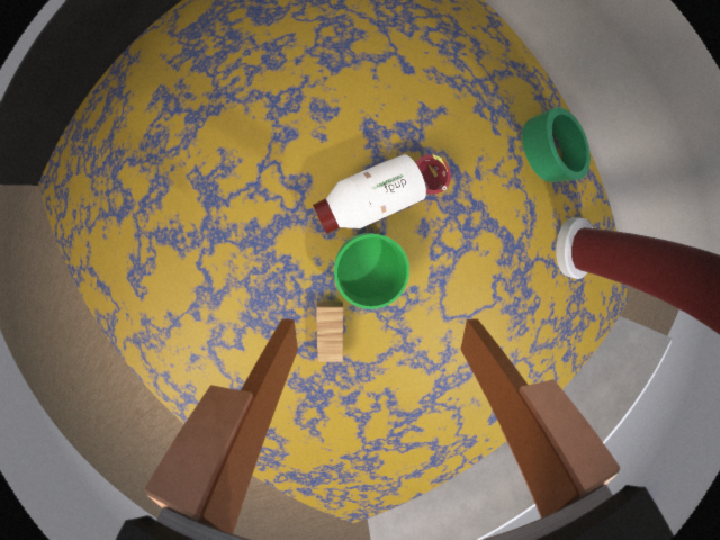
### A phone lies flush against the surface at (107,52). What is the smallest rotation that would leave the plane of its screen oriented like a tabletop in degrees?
90°

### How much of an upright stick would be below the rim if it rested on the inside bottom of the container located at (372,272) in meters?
0.03m

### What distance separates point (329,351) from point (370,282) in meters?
0.08m

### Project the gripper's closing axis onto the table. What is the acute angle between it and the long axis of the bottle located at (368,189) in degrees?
26°

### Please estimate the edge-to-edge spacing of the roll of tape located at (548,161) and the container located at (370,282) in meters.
0.22m

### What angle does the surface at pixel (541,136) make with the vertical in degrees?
1°

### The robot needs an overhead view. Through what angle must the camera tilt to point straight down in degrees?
12°

